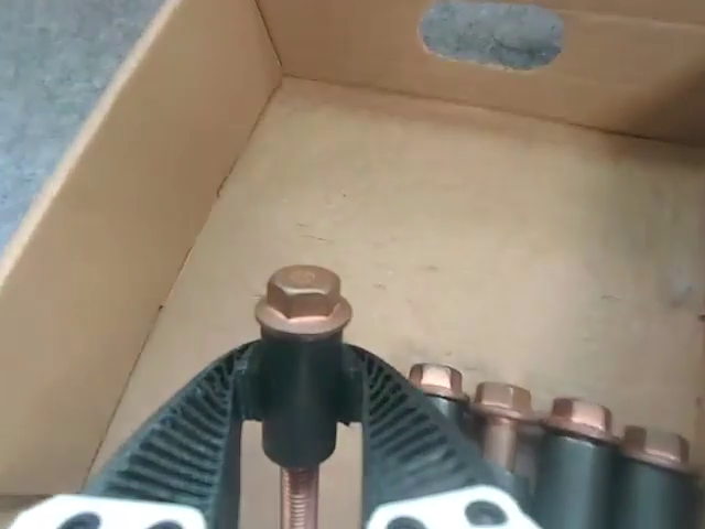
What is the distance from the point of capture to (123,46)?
0.968 feet

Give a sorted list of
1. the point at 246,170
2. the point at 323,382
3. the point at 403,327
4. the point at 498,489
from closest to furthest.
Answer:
the point at 498,489, the point at 323,382, the point at 403,327, the point at 246,170

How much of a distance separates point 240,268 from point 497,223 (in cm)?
11.0

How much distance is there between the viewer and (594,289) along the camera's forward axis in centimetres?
18.8

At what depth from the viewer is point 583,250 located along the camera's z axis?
19.5 cm

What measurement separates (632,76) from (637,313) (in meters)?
0.088

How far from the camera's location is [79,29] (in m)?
0.308

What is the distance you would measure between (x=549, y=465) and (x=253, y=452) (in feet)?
0.327

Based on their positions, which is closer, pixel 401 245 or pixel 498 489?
pixel 498 489

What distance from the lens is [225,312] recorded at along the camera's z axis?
209 millimetres

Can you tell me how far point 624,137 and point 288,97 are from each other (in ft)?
0.509

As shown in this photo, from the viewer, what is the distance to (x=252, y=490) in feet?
0.582

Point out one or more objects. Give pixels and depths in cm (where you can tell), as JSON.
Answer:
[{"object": "cardboard box", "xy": [133, 231]}, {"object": "sleeve", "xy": [299, 409], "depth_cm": 11.2}, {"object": "sleeved bolt", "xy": [303, 332], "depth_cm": 10.6}]

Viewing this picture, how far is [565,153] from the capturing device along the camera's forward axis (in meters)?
0.214

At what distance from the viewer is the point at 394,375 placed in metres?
0.110

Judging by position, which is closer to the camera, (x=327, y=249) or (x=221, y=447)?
(x=221, y=447)

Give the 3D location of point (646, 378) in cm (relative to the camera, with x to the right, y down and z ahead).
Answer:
(10.3, 4.1, 17.2)

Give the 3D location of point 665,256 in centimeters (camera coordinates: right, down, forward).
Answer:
(12.1, -0.1, 18.9)
